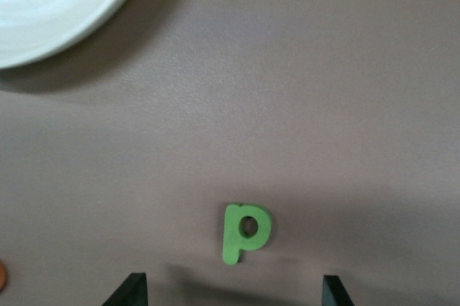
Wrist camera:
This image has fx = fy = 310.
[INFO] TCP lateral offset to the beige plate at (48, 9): 9.9 cm left
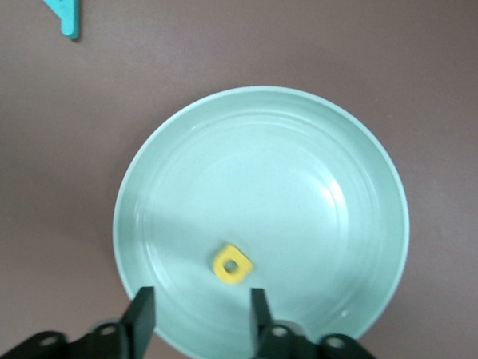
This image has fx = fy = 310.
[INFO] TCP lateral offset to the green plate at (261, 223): 3.9 cm right
